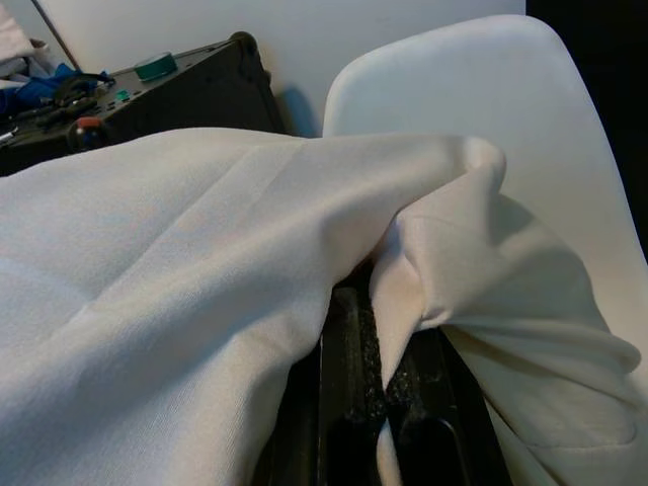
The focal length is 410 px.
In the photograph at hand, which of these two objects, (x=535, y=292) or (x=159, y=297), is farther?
(x=535, y=292)

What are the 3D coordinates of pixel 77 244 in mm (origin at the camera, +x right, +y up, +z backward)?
(-48, -1, -81)

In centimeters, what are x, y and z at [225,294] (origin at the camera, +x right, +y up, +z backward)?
(-1.6, -0.9, -6.8)

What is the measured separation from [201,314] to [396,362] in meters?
0.032

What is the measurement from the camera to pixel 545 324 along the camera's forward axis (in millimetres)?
94

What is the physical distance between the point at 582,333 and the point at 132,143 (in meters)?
0.125

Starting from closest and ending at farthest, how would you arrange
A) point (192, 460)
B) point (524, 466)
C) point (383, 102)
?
point (192, 460) < point (524, 466) < point (383, 102)

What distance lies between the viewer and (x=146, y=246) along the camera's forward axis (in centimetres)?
8.1

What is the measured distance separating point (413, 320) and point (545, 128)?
449 mm

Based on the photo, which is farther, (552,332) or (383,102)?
(383,102)

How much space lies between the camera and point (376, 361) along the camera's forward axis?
0.223 ft

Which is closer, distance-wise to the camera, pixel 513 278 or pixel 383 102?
pixel 513 278

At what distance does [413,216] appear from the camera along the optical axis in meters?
0.086

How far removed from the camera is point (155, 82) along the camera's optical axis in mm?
471

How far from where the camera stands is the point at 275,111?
25.42 inches

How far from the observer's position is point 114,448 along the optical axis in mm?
62

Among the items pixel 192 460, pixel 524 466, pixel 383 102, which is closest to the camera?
pixel 192 460

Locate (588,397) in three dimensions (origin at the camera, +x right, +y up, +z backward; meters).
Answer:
(0.064, -0.038, -0.098)

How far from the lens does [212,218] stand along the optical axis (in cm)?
8.6

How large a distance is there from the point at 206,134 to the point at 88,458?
3.28 inches

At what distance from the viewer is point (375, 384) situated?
65 mm

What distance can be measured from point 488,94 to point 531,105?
0.045 metres
